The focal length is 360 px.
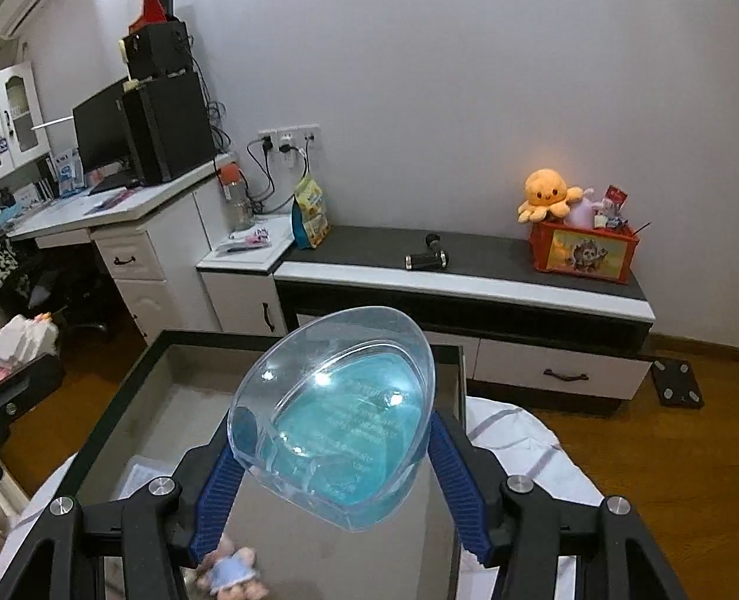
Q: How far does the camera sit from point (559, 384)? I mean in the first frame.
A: 1.008 meters.
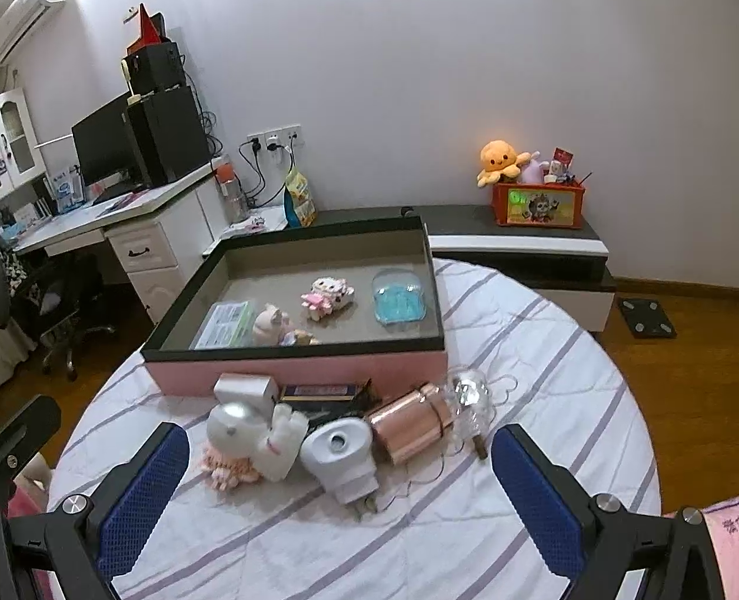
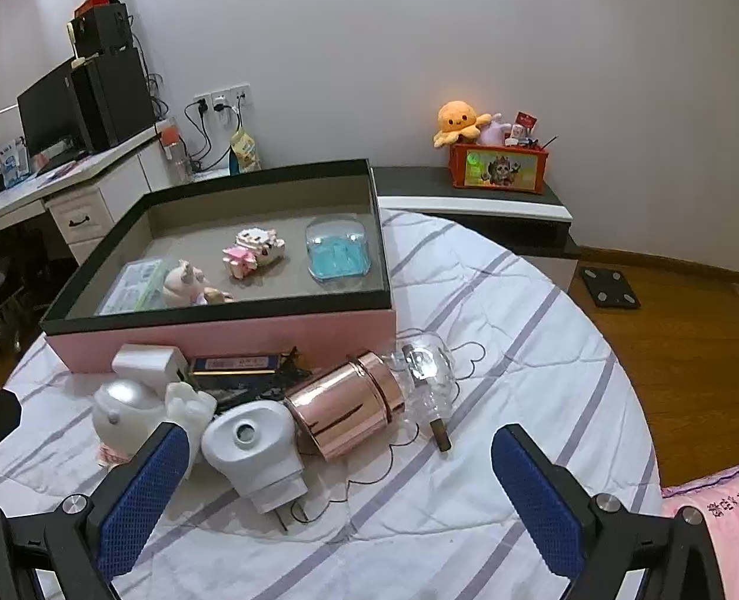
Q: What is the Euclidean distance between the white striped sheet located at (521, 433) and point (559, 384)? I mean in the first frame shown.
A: 0.898 meters.
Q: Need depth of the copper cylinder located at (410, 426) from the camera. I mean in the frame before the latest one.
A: 0.228 meters.
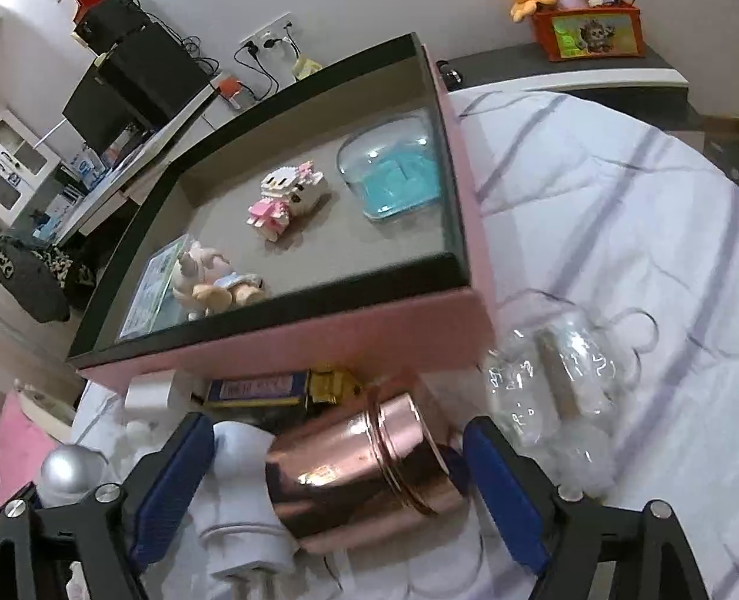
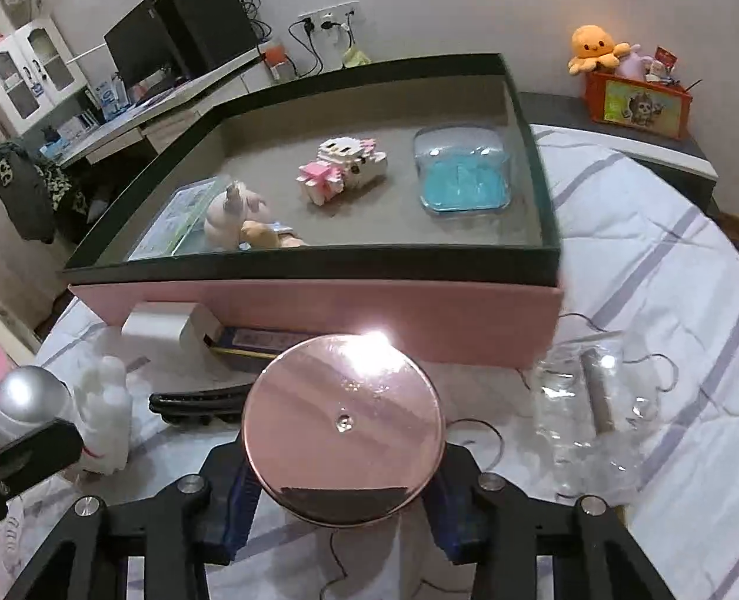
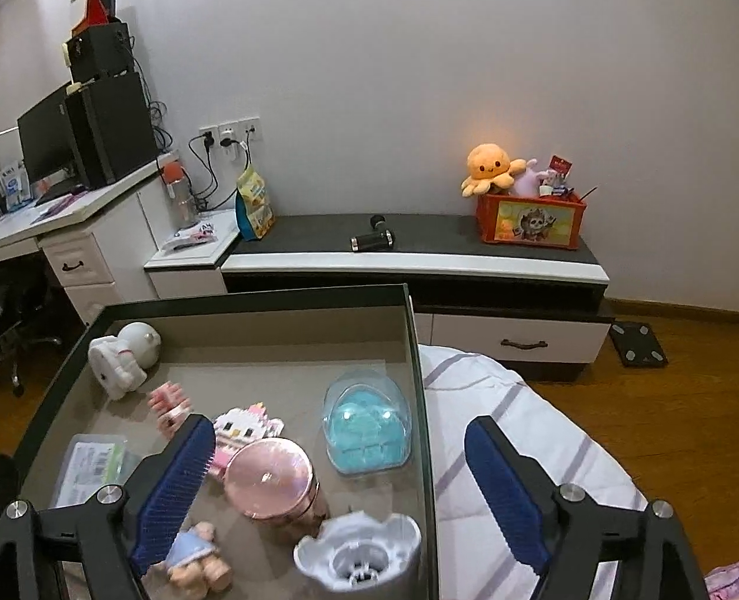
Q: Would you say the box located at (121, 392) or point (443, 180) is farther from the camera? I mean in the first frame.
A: Point (443, 180).
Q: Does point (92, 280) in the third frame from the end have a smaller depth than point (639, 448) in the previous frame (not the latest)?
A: No.
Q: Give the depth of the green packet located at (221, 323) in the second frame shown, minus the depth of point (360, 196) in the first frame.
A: -0.920 meters.
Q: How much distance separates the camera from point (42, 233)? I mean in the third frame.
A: 1.480 meters.
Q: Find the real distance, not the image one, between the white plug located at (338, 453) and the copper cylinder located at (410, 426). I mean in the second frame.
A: 0.051 meters.
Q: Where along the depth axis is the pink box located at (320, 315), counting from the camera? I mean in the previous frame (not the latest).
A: 0.134 meters.
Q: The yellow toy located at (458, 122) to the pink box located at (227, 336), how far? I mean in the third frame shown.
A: 1.100 meters.
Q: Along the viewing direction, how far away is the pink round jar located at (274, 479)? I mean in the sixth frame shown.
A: 0.151 meters.
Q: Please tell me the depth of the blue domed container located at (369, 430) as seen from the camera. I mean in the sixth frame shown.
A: 0.226 meters.
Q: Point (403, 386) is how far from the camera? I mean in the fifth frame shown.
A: 0.082 meters.
